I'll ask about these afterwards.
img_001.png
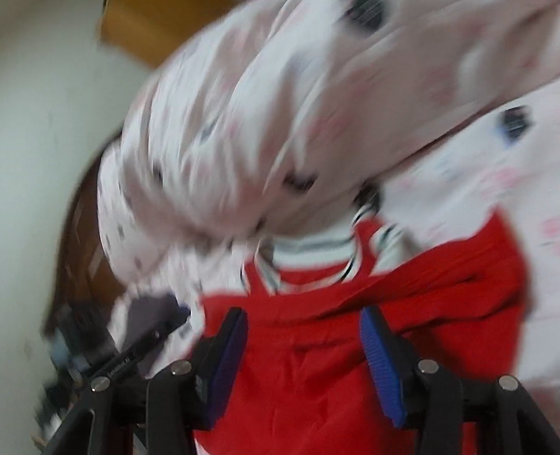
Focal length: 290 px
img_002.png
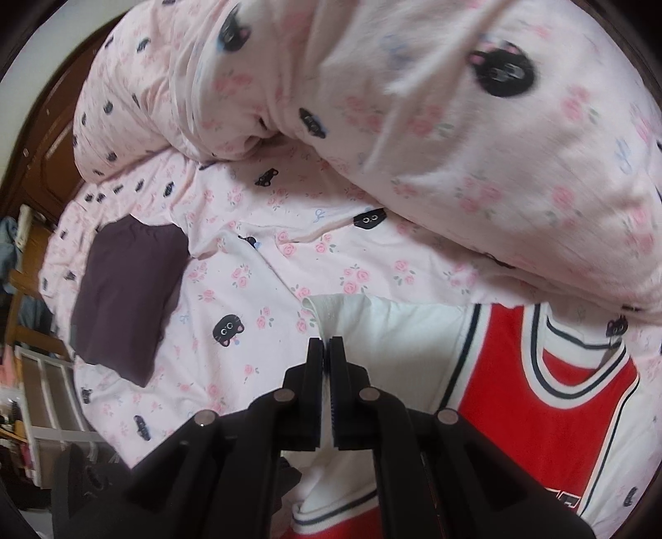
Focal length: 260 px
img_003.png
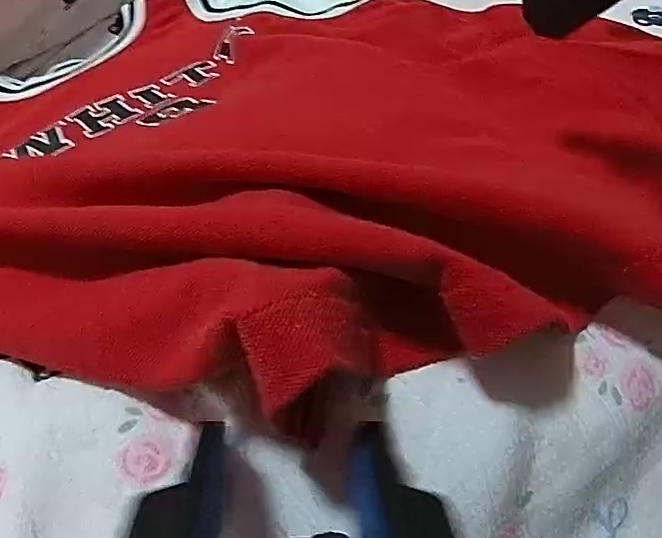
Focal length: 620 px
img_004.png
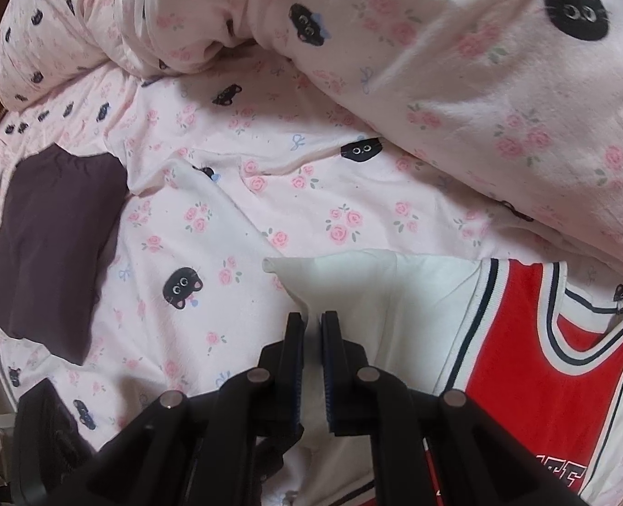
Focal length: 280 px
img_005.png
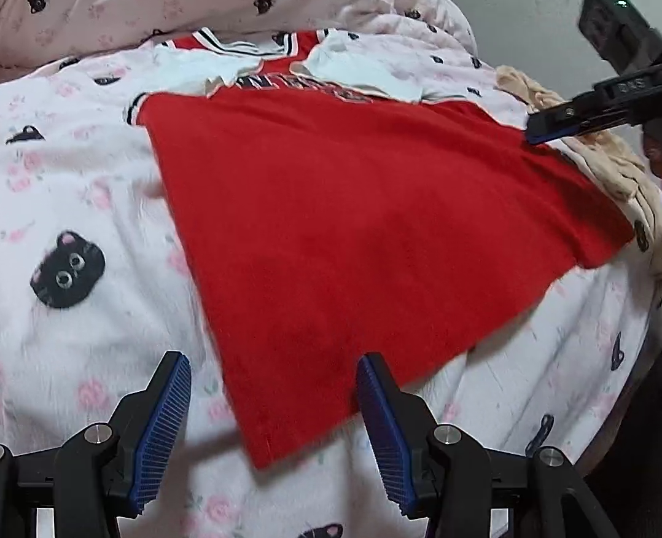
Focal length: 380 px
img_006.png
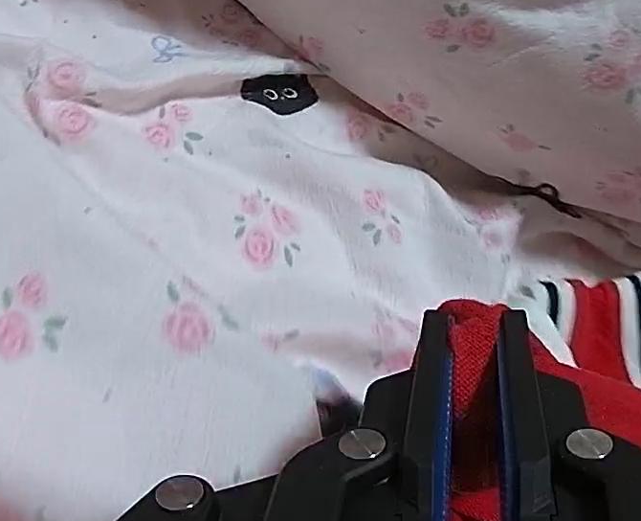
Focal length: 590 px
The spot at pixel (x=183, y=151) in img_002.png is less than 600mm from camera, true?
yes
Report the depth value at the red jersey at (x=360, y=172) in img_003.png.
148mm
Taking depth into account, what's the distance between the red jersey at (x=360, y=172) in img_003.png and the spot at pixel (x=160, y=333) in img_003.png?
61mm
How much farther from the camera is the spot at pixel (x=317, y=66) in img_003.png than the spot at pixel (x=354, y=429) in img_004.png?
187mm
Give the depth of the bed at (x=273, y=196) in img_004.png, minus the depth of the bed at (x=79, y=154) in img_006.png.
38mm
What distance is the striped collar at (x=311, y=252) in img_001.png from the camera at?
262mm
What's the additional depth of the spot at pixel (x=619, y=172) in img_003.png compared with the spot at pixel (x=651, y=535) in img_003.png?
62mm
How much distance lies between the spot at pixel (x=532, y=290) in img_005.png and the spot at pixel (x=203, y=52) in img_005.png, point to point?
363mm
